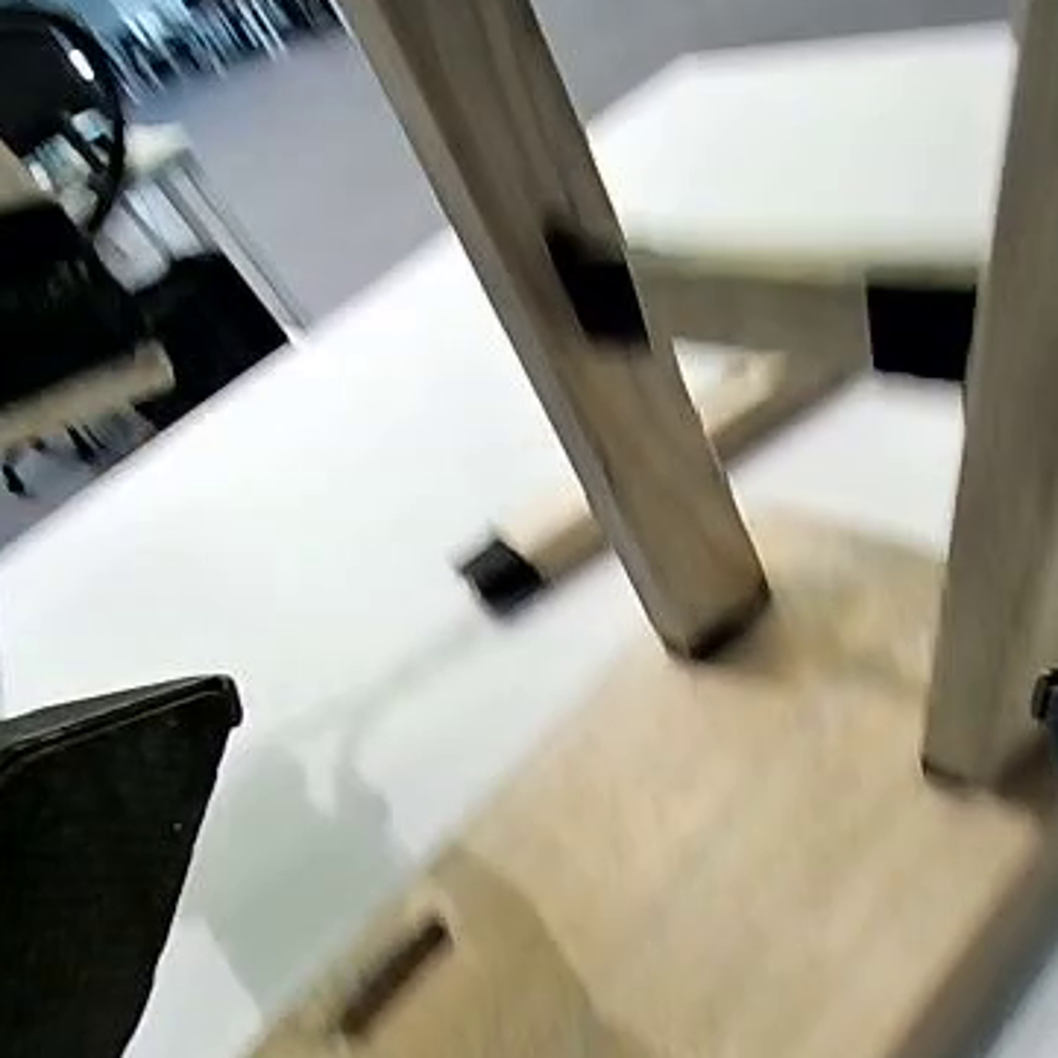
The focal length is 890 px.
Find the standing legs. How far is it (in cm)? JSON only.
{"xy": [564, 323], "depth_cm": 19.1}
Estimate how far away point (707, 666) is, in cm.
25.5
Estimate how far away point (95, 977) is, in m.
0.07
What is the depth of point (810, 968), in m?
0.18
